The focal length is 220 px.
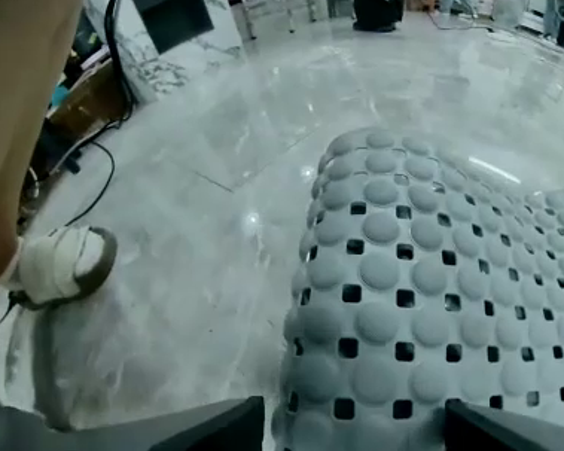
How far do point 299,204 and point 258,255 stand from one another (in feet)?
0.22

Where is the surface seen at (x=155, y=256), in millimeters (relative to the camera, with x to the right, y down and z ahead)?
(-155, 31, 272)

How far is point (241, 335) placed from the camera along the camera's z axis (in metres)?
0.17

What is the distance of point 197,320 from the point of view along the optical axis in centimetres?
19.3

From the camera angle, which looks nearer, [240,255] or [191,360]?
[191,360]

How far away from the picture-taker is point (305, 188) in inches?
9.91

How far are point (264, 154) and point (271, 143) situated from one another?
0.03m

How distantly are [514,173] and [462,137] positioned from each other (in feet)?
0.28

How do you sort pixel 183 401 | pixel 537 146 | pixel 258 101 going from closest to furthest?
pixel 183 401
pixel 537 146
pixel 258 101

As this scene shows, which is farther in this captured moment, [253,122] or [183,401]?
[253,122]

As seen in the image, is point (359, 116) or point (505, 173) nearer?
point (505, 173)

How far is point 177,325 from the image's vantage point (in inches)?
7.80

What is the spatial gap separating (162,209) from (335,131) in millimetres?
263

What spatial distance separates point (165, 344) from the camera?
190 millimetres

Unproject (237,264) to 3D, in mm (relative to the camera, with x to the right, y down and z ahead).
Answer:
(-43, 35, 216)

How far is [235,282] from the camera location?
0.669 feet

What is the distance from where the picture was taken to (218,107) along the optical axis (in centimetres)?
54.2

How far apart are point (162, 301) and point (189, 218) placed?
4.25 inches

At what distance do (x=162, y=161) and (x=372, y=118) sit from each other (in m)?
0.38

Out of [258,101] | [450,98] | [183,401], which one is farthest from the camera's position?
[258,101]

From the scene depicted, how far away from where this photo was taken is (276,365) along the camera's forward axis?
5.67 inches

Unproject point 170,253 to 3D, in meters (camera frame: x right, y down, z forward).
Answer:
(-0.131, 0.028, 0.263)

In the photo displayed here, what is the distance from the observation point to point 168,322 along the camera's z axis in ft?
0.67
